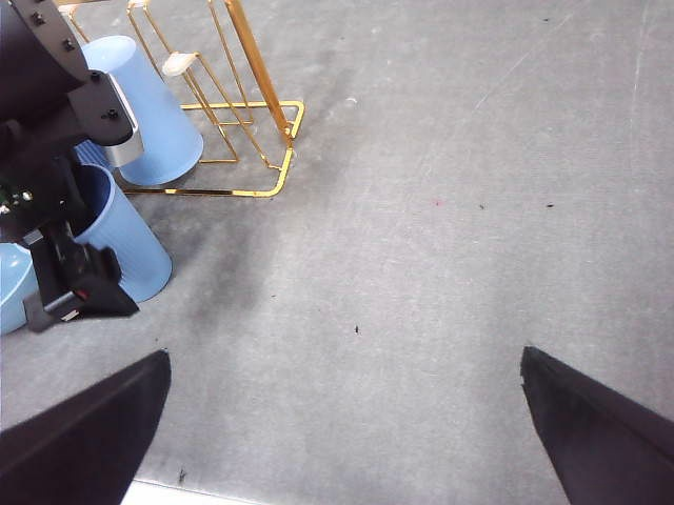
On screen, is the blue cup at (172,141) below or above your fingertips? In the 2D image, the blue cup at (172,141) is above the fingertips.
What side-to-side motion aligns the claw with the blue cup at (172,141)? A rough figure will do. Centering the tool tip on the blue cup at (172,141) calls for a sideways translation of 15 cm left.
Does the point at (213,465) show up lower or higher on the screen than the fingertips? In the 2D image, the point at (213,465) appears lower than the fingertips.
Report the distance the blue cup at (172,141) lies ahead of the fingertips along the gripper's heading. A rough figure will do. Ignoring sideways offset, the blue cup at (172,141) is ahead of the fingertips along the gripper's pointing direction by 32 cm.
